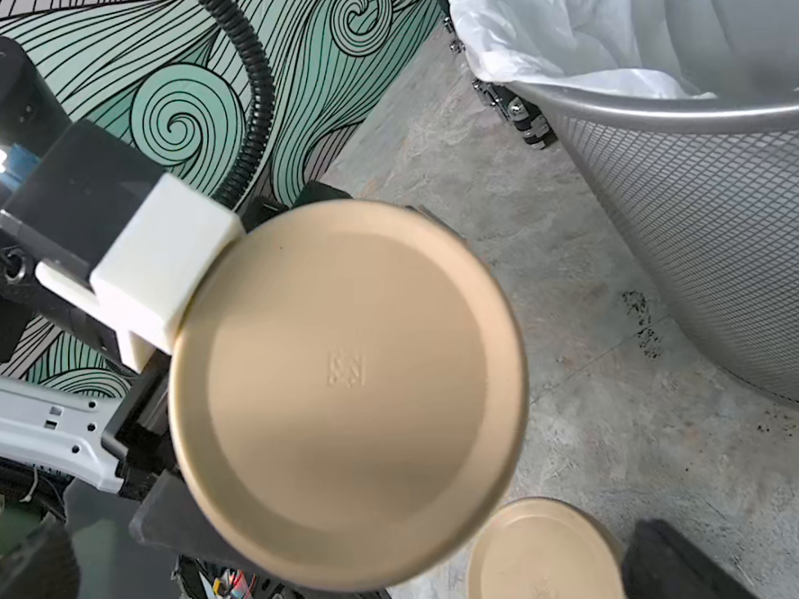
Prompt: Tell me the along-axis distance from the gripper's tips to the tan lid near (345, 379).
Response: 0.032 meters.

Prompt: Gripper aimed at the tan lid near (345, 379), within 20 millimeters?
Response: Yes.

